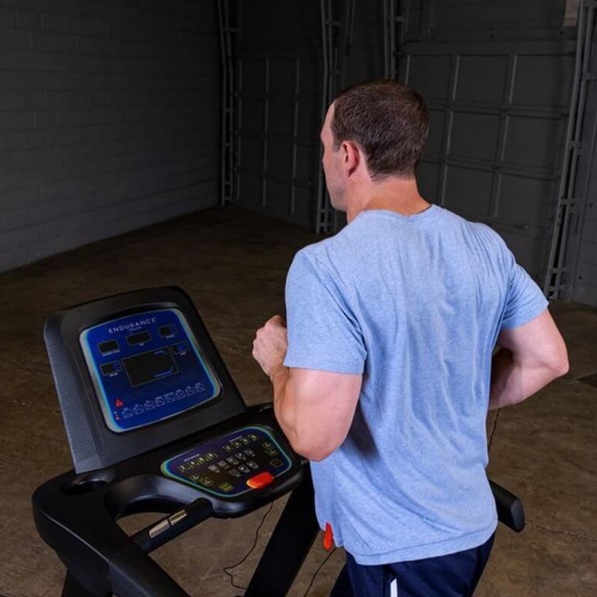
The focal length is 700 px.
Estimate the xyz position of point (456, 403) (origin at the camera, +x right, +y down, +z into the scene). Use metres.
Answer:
(0.29, 0.20, 1.31)

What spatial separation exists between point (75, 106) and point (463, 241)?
6483 millimetres

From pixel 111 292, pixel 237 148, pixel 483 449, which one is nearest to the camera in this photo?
pixel 483 449

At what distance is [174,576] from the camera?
2.65m

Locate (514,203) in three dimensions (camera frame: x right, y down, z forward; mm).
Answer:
(1946, -853, 6343)

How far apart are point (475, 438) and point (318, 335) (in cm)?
44

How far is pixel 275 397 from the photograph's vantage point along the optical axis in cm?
123

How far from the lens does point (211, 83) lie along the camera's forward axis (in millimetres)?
9124

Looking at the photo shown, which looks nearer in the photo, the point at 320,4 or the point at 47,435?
the point at 47,435

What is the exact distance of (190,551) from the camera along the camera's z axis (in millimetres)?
2786

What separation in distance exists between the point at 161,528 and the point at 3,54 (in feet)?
19.1

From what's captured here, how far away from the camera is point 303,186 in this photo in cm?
857

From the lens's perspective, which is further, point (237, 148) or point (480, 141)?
point (237, 148)

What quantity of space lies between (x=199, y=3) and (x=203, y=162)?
194 cm

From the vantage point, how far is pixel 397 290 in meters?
1.14

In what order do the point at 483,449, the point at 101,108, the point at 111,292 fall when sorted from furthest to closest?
the point at 101,108 → the point at 111,292 → the point at 483,449

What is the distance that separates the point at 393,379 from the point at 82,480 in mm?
629

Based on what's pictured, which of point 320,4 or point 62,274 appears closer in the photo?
point 62,274

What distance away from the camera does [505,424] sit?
3.87m

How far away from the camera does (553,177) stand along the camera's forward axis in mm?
5984

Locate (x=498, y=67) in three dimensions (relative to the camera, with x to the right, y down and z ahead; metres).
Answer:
(1.77, -2.04, 6.23)

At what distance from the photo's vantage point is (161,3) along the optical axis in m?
8.00

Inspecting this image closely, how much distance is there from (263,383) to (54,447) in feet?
4.22
